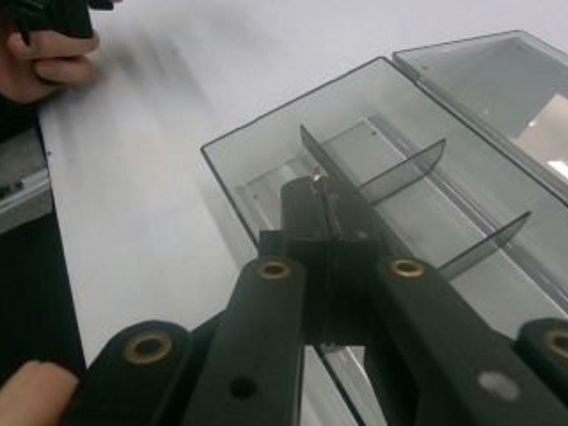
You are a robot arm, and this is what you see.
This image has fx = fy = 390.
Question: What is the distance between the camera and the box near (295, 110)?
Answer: 22 cm.

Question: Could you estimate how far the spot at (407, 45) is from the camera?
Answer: 30 cm.

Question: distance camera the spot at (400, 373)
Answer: 6 cm.

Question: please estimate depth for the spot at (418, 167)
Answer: 22 cm.

